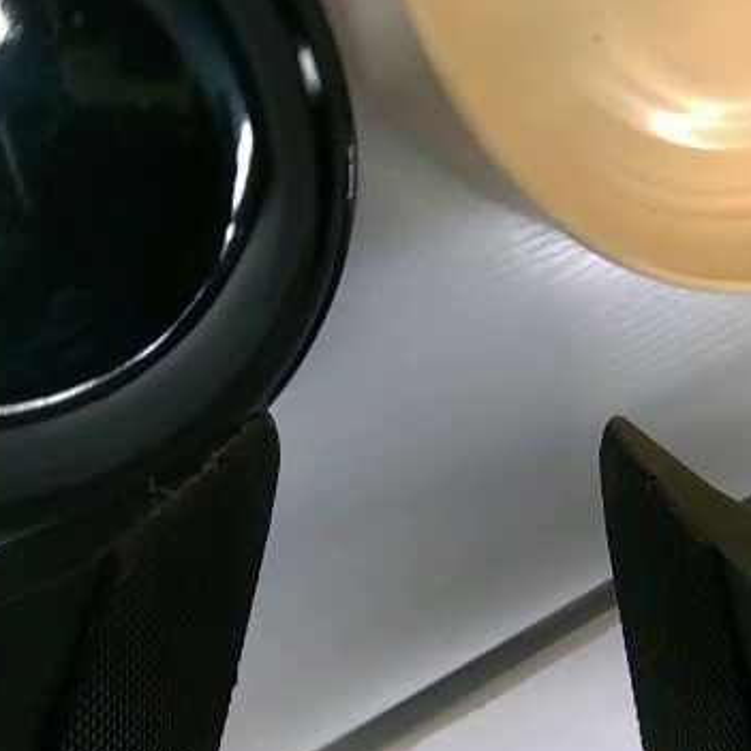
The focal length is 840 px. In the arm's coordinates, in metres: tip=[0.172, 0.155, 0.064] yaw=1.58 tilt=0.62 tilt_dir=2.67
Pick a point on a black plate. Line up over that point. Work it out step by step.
Black plate: at (63, 144)
Going straight down, the gripper lands at: (372, 334)
Error right in the image ≈ -0.061 m
Error up in the image ≈ 0.049 m
Image right, in the arm's axes = (cos(yaw), sin(yaw)) = (cos(1.58), sin(1.58)) = (-0.009, 1.000)
Image up, in the arm's axes = (-sin(yaw), cos(yaw)) = (-1.000, -0.009)
Move = error right × image right + error up × image up = -0.061 × (-0.009, 1.000) + 0.049 × (-1.000, -0.009) = (-0.048, -0.061) m
Goal = tip + move = (0.172, 0.155) + (-0.048, -0.061) = (0.124, 0.094) m
Distance to move = √((-0.048)² + (-0.061)²) = 0.078 m
Lined up before moving (within 0.02 m)? 0.078 ≥ 0.02, so no
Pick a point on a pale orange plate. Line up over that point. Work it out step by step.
Pale orange plate: at (747, 48)
Going straight down, the gripper lands at: (372, 334)
Error right in the image ≈ 0.097 m
Error up in the image ≈ 0.065 m
Image right, in the arm's axes = (cos(yaw), sin(yaw)) = (cos(1.58), sin(1.58)) = (-0.009, 1.000)
Image up, in the arm's axes = (-sin(yaw), cos(yaw)) = (-1.000, -0.009)
Move = error right × image right + error up × image up = 0.097 × (-0.009, 1.000) + 0.065 × (-1.000, -0.009) = (-0.066, 0.096) m
Goal = tip + move = (0.172, 0.155) + (-0.066, 0.096) = (0.106, 0.251) m
Distance to move = √((-0.066)² + 0.096²) = 0.116 m
Lined up before moving (within 0.02 m)? 0.116 ≥ 0.02, so no
